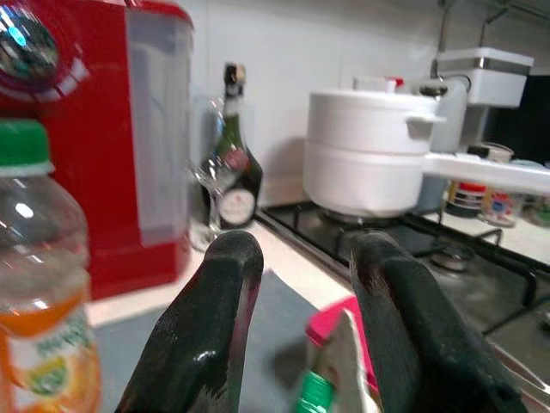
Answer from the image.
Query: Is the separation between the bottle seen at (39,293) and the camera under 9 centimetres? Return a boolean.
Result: false
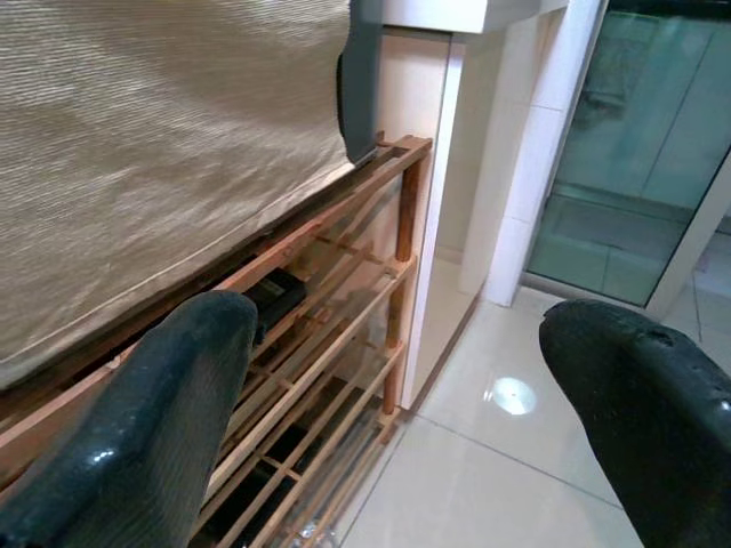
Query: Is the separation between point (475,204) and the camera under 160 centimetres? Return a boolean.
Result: true
